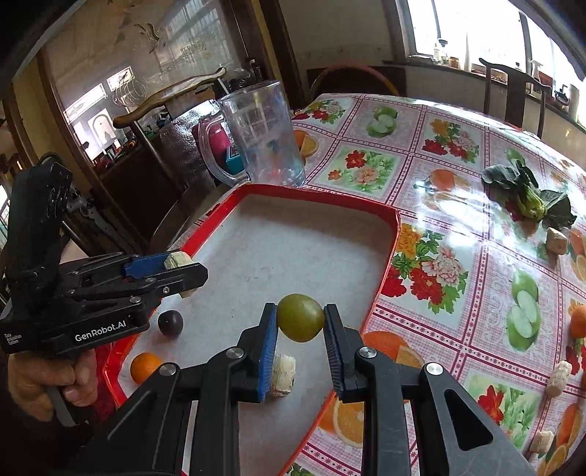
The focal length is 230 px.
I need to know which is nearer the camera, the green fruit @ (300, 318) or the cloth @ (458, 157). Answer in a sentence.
Of the cloth @ (458, 157) and the green fruit @ (300, 318), the one nearer the lens is the green fruit.

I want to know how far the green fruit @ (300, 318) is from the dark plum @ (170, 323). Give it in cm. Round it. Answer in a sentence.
A straight line from the green fruit @ (300, 318) to the dark plum @ (170, 323) would be 15 centimeters long.

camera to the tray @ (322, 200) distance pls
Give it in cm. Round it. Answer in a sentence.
From the lens, the tray @ (322, 200) is about 24 centimeters away.

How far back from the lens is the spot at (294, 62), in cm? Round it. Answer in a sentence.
Judging by eye, the spot at (294, 62) is 122 centimeters from the camera.

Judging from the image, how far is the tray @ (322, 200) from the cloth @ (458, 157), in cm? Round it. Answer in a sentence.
The vector from the tray @ (322, 200) to the cloth @ (458, 157) has a length of 23 centimeters.

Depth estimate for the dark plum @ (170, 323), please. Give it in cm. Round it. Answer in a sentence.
Measured from the camera, the dark plum @ (170, 323) is 18 centimeters away.

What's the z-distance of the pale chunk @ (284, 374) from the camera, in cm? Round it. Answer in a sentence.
Relative to the camera, the pale chunk @ (284, 374) sits at a depth of 13 centimeters.

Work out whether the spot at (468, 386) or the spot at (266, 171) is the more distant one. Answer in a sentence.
Depth comparison of the spot at (468, 386) and the spot at (266, 171): the farther is the spot at (266, 171).

